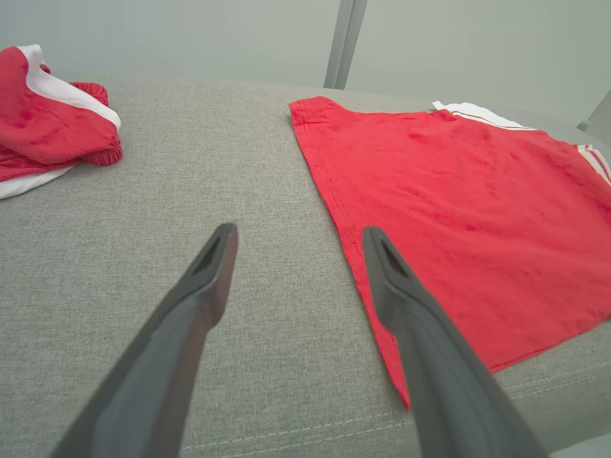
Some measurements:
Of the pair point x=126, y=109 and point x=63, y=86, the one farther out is point x=126, y=109.
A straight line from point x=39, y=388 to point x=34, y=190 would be 14.5 cm long.
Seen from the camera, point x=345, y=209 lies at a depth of 26.0 cm.
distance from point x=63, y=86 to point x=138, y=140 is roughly 6.9 cm
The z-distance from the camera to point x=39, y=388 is 14.4 cm.
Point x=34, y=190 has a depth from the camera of 21.2 cm.
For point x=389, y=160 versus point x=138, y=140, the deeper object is point x=389, y=160.
